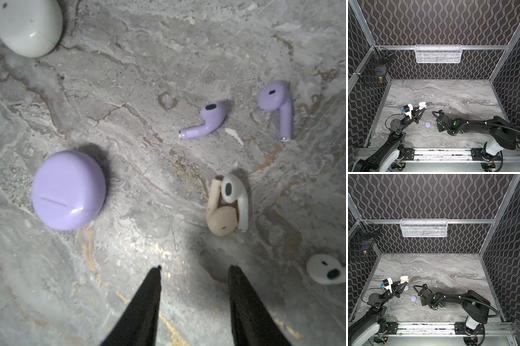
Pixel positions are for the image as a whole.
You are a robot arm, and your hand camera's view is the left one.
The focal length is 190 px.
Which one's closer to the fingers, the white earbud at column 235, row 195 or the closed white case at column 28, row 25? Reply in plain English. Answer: The white earbud is nearest.
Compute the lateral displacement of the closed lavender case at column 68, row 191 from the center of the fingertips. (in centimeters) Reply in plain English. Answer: I'd say 7.7 cm to the left.
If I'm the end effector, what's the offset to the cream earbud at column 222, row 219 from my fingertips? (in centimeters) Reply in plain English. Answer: Looks like 1.8 cm to the right, 0.8 cm up and 3.0 cm forward.
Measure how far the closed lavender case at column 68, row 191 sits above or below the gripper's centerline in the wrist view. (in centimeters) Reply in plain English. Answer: Should be 2.1 cm up.
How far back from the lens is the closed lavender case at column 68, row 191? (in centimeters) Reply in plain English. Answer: Approximately 12.1 cm.
